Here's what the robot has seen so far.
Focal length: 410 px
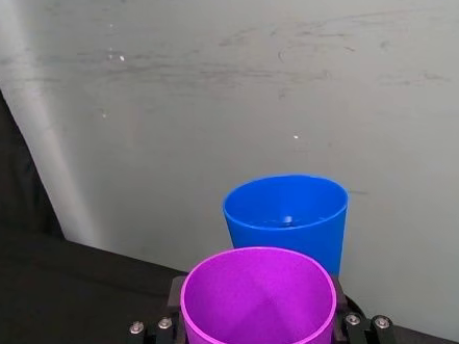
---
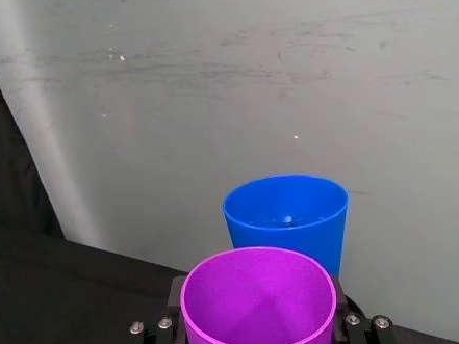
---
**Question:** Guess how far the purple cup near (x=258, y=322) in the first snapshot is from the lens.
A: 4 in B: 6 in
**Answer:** B

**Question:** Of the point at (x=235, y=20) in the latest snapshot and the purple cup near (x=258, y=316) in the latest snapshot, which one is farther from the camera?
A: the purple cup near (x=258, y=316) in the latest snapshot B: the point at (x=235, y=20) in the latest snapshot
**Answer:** B

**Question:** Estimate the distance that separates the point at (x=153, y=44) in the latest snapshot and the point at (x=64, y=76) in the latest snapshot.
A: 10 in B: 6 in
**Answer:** A

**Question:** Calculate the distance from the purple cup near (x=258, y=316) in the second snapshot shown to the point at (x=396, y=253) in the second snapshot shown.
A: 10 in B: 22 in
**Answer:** B

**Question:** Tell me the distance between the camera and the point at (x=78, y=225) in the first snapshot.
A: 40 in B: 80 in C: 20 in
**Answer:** A

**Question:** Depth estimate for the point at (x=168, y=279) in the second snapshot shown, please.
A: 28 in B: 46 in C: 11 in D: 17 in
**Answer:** D

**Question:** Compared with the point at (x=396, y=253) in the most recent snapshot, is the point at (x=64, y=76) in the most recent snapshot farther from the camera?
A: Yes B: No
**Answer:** A

